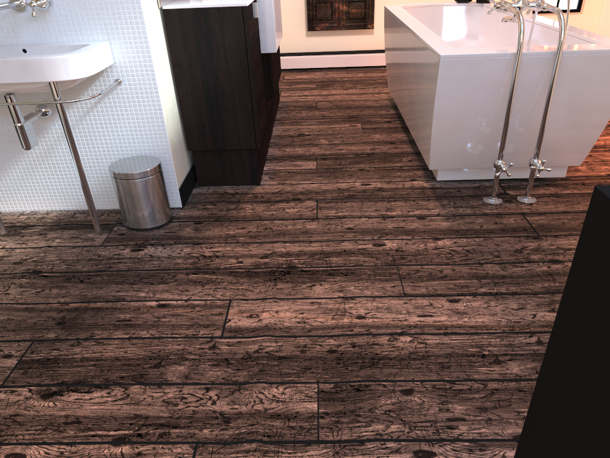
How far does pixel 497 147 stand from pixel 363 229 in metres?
0.78

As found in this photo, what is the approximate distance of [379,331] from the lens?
169cm

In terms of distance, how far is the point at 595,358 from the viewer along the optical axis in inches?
27.6

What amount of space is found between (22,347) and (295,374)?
88cm

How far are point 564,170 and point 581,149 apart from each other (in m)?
0.15

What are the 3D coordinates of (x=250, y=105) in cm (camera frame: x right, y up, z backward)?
(-26, 58, -257)

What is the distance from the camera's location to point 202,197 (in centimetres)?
268

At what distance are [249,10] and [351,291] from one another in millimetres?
1379

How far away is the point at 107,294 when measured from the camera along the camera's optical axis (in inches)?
76.1

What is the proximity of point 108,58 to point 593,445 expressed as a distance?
2.12 m

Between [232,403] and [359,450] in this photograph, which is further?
[232,403]

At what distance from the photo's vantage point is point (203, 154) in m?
2.71

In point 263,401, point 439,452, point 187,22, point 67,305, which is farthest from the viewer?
point 187,22

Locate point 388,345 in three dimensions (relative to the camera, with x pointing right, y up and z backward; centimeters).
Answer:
(26, -36, -163)

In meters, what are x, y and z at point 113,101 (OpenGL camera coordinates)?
(-0.82, 0.54, -2.32)

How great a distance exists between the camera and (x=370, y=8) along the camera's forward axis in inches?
208

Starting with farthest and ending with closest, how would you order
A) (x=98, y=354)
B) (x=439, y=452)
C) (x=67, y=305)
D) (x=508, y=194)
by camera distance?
(x=508, y=194)
(x=67, y=305)
(x=98, y=354)
(x=439, y=452)

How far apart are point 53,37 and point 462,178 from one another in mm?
1933

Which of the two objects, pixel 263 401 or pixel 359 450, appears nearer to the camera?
pixel 359 450

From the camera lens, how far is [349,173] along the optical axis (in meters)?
2.90

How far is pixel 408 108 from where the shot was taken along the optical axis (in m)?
3.14

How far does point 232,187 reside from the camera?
9.10ft

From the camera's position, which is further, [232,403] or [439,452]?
[232,403]
